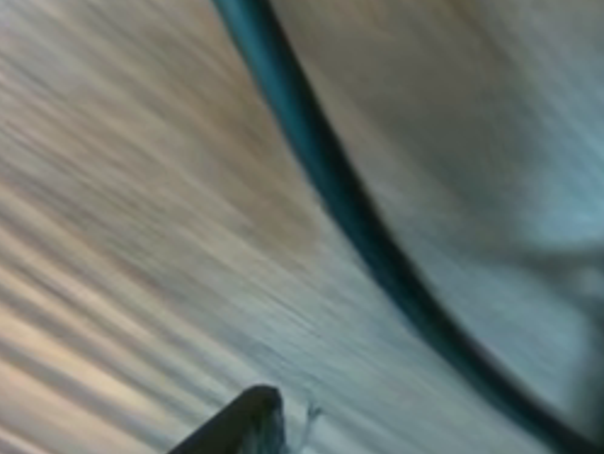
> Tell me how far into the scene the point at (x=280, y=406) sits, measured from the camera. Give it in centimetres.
10.0
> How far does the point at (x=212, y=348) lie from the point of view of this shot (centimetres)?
12.2
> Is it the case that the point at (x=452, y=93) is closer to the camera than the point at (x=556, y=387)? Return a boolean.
true
